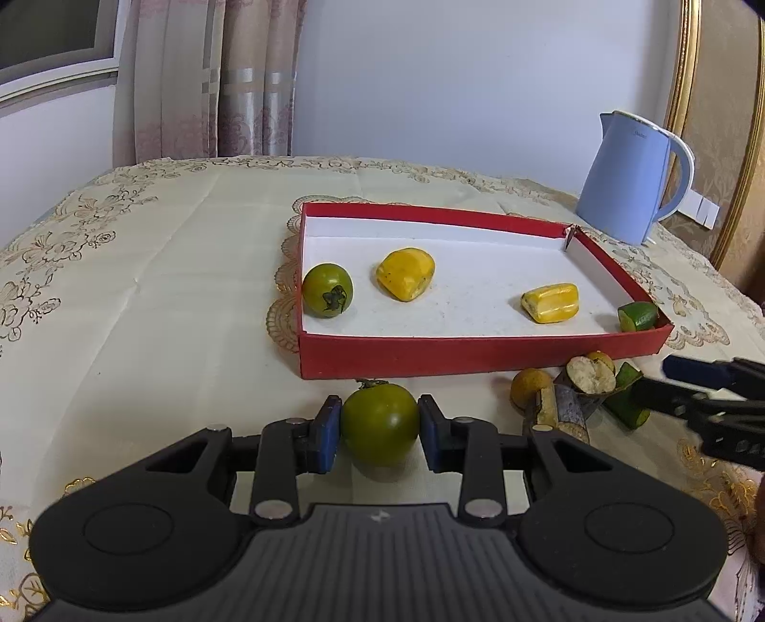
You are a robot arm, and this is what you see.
How broad is the small green fruit located at x=328, y=289? Answer: 3.3cm
Tell me how far it is between the small green fruit located at x=328, y=289 and the round green fruit located at x=379, y=423. Answer: 11.3cm
Which sits further from the lens, the round green fruit located at x=379, y=423 or the small green fruit located at x=328, y=289? Answer: the small green fruit
Of the red tray located at x=478, y=351 and the blue kettle located at x=627, y=196, which lies nearer to the camera? Answer: the red tray
